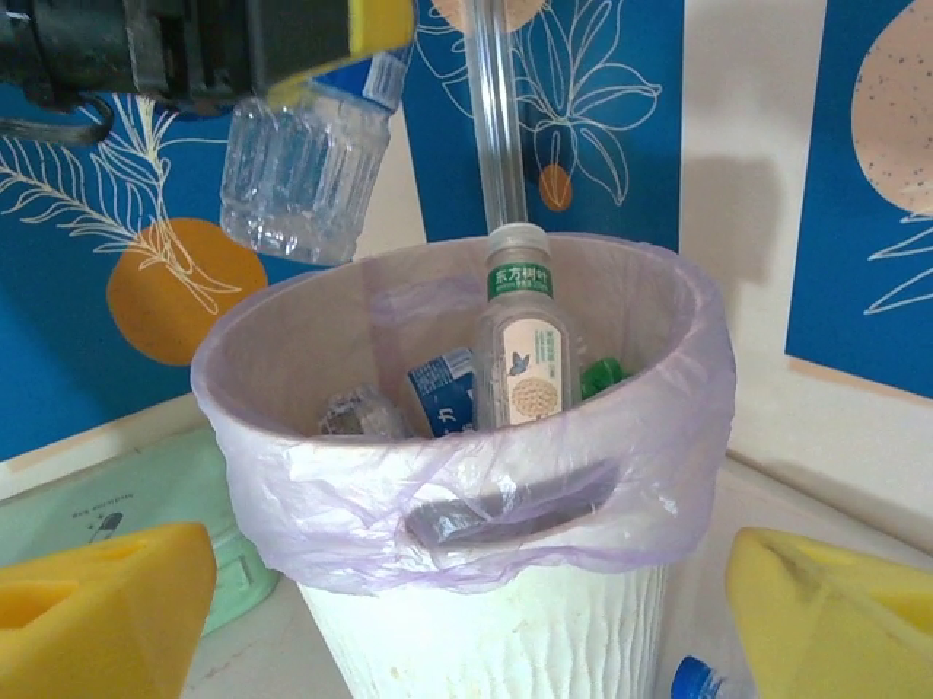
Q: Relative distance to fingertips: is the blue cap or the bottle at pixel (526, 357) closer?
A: closer: the bottle
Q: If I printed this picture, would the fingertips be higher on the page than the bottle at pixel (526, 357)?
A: No.
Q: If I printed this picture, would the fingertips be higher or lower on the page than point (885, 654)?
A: Higher.
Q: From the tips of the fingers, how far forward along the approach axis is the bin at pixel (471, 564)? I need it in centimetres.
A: 8.2cm forward.
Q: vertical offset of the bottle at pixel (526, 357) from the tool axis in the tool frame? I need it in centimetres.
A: 7.0cm down.
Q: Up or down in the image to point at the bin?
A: Down.
